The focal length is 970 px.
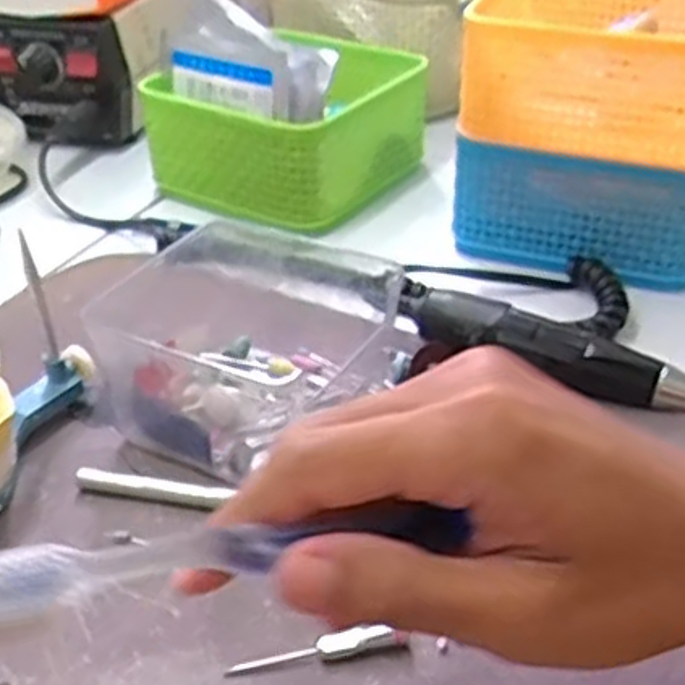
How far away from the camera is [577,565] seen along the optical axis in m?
0.218

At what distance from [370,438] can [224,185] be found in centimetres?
37.0

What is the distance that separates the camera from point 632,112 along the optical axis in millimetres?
455

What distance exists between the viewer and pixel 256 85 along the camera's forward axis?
52.3 centimetres

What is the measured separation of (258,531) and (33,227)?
0.416 metres

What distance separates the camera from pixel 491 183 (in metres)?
0.500

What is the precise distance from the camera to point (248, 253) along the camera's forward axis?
0.500m

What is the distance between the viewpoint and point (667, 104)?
44.6cm

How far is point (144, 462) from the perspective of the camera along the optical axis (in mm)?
386

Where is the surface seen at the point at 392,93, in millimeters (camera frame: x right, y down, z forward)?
(28, -140, 572)

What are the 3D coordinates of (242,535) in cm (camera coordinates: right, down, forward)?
(-2.3, 4.4, 21.5)

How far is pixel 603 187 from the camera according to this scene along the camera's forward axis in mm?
477

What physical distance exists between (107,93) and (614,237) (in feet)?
1.087

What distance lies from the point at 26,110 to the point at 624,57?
1.284ft

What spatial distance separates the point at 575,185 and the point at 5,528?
30.6 cm

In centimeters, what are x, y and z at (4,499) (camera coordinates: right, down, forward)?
(-12.9, 6.0, 36.3)

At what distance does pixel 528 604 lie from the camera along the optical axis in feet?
0.710

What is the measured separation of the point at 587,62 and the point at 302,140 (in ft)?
0.483
